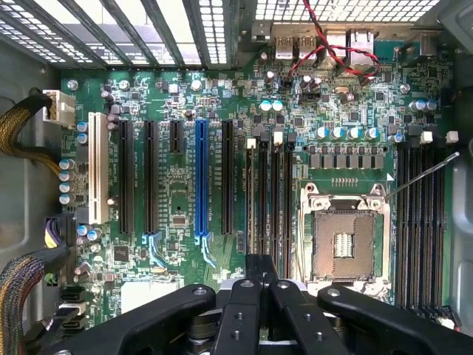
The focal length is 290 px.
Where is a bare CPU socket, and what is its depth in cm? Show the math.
Pixel: (344, 241)
Endpoints: (343, 279), (344, 212)
Size in pixels = √((344 − 343)² + (279 − 212)²) = 67 px
Physical size ≈ 5.6 cm
Depth = focal length × physical size ÷ size in pixels = 290 × 5.6 ÷ 67 = 24.2 cm
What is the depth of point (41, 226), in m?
0.219
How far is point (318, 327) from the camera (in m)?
0.080
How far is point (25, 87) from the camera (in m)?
0.207
